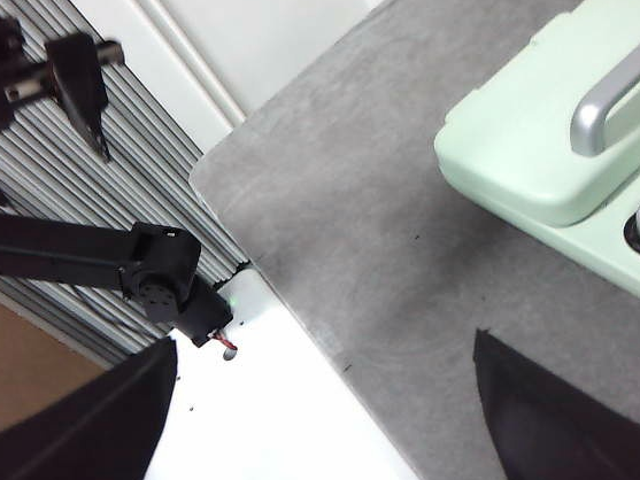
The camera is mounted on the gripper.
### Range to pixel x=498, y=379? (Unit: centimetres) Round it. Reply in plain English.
11 centimeters from the camera.

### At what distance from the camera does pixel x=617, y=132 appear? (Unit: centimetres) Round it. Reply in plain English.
Its depth is about 39 centimeters.

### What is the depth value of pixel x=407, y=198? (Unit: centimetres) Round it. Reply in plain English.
60 centimeters or so.

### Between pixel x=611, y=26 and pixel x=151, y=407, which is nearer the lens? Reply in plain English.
I'd say pixel x=151, y=407.

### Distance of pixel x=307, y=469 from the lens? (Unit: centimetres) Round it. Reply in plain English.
I'd say 47 centimeters.

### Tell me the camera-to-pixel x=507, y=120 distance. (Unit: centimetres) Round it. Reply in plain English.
Depth: 46 centimeters.

